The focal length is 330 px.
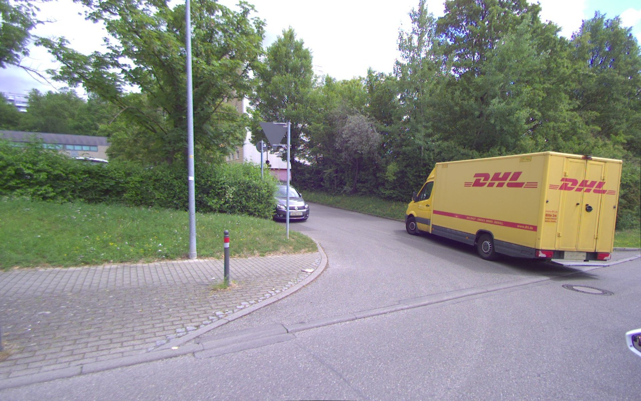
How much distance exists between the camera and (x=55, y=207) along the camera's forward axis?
805 centimetres

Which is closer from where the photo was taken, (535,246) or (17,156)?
(535,246)

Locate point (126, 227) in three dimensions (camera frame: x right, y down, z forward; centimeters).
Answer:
(-446, 53, 746)

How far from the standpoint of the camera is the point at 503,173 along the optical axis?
27.2 feet

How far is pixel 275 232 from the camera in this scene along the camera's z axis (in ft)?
29.7

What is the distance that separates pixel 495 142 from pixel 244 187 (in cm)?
1216

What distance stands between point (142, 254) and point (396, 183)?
15.3m

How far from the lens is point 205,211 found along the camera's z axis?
10.6 metres

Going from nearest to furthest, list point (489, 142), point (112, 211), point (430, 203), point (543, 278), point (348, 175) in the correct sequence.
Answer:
point (543, 278) → point (112, 211) → point (430, 203) → point (489, 142) → point (348, 175)

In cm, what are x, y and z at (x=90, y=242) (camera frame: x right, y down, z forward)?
(-459, 75, 649)

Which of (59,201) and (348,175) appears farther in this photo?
(348,175)

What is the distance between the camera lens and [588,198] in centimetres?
727

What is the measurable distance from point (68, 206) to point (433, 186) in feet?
35.5

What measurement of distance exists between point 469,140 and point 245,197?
12.4 m

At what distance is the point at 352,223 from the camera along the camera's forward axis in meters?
14.4

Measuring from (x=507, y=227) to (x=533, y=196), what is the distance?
999 millimetres

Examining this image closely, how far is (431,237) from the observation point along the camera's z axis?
1195 centimetres

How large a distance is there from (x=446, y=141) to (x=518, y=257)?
27.2 ft

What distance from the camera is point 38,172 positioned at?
27.9 feet

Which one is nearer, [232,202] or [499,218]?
[499,218]

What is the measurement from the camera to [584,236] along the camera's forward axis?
734 centimetres

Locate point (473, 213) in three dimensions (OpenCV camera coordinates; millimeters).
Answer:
(4287, 293, 9361)

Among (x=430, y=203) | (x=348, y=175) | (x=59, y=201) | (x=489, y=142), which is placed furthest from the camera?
(x=348, y=175)
